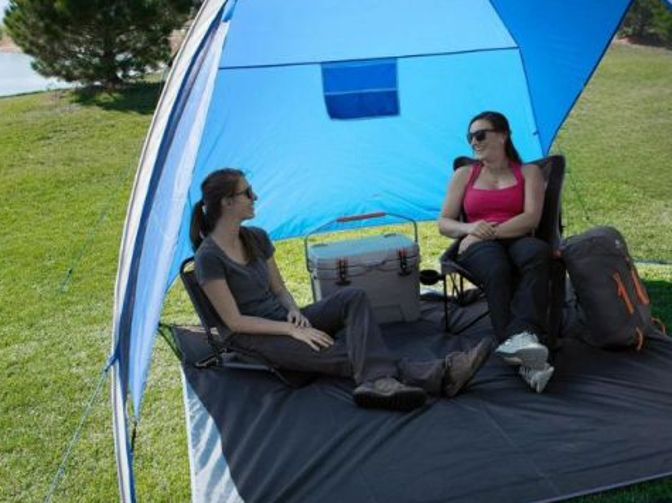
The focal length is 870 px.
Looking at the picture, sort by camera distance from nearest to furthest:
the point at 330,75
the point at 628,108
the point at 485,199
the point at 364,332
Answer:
the point at 364,332, the point at 485,199, the point at 330,75, the point at 628,108

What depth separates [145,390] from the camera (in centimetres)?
410

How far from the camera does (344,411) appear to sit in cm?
356

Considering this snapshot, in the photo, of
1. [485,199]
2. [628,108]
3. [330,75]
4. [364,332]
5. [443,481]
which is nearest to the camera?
[443,481]

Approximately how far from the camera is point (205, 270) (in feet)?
12.3

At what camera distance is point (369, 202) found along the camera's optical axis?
5.75 m

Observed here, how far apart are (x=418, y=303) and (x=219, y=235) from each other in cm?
132

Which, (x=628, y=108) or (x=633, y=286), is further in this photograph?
(x=628, y=108)

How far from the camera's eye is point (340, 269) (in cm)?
459

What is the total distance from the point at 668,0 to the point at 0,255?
205 inches

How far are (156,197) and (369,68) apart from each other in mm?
2473

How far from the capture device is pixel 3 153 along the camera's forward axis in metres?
10.8

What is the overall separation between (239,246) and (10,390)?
4.20 ft

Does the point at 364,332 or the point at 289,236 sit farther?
the point at 289,236

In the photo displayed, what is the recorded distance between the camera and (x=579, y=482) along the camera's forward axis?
2.91 meters

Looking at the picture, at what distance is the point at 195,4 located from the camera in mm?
13336

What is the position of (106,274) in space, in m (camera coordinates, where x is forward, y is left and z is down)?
(6.03, 1.51, 0.15)

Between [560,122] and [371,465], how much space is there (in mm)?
3127

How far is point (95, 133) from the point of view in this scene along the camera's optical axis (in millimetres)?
11632

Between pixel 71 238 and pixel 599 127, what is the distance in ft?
14.1

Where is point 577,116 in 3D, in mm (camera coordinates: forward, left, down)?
(6140, -1758, -984)

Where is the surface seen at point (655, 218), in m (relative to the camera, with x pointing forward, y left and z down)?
(6.18, -2.36, -0.24)

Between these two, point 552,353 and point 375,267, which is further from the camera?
point 375,267
